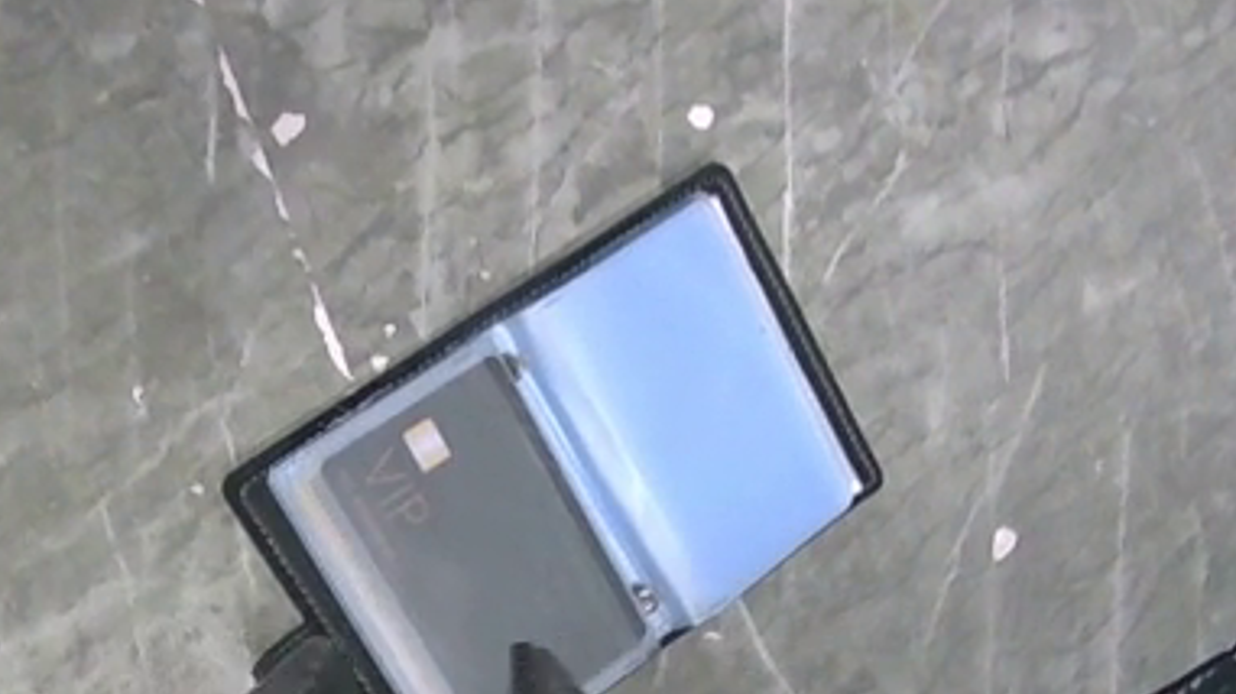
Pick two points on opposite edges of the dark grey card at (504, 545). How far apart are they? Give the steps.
Actual span ≈ 5.0 cm
Edge pixels: (403, 608), (571, 504)
Span in pixels = √((571 - 403)² + (608 - 504)²) = 198 px
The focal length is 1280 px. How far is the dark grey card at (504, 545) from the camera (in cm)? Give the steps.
Distance from the camera = focal length · actual span / span in pixels = 1280 · 5.0 / 198 = 32.3 cm
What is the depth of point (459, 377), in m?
0.315
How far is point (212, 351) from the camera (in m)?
0.302
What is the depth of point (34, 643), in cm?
29.4
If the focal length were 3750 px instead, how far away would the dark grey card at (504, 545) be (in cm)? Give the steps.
Distance from the camera = focal length · actual span / span in pixels = 3750 · 5.0 / 198 = 94.7 cm
